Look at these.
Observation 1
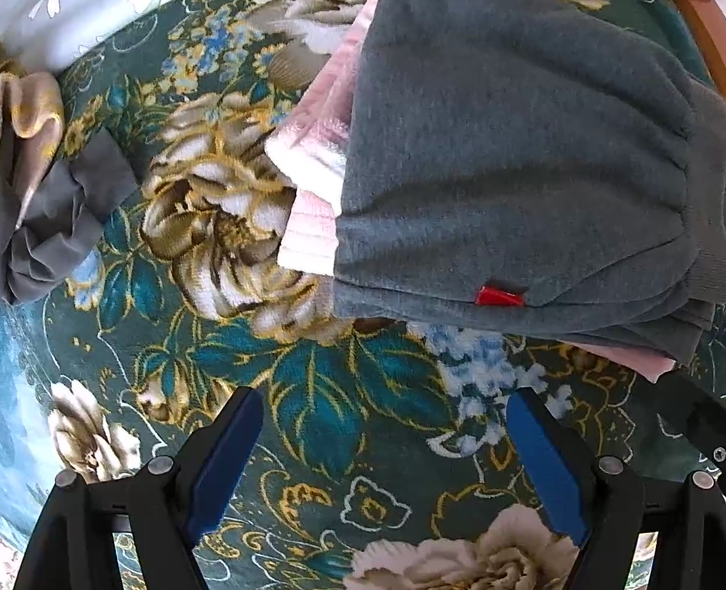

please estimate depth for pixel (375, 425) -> roughly 21.4 cm
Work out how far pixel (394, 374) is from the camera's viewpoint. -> roughly 21.4 cm
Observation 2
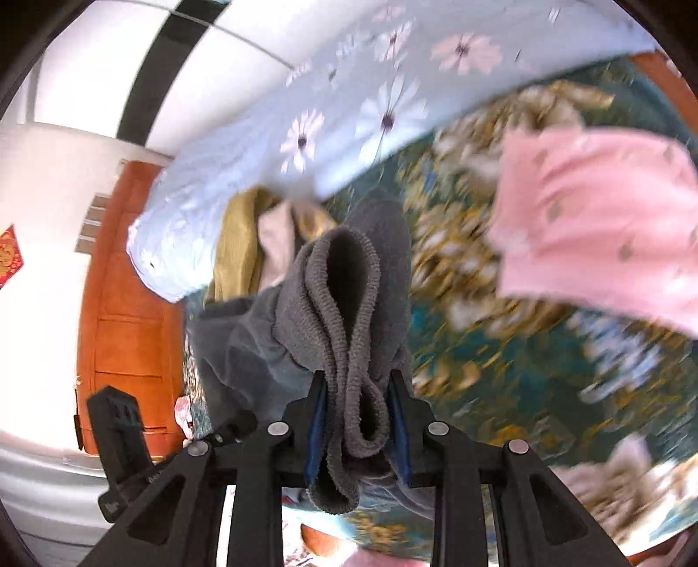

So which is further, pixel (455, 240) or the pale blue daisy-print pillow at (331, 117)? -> the pale blue daisy-print pillow at (331, 117)
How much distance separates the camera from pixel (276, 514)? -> roughly 5.0 cm
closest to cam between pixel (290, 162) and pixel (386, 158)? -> pixel (386, 158)
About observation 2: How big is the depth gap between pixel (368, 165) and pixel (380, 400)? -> roughly 36.0 cm
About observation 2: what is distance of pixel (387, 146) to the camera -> roughly 42.0 cm
